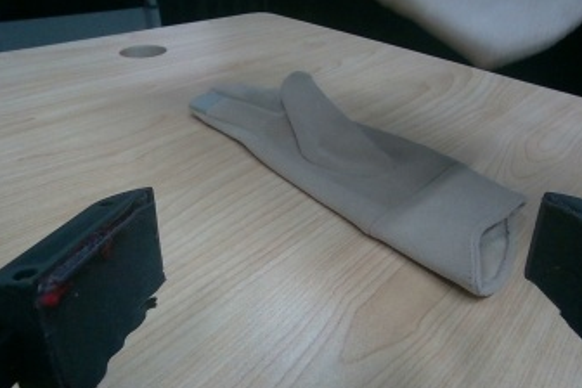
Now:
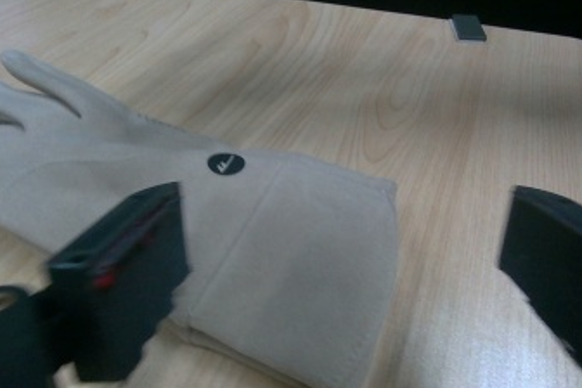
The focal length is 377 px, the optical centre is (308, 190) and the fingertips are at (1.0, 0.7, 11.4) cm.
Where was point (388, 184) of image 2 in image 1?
[520, 199]
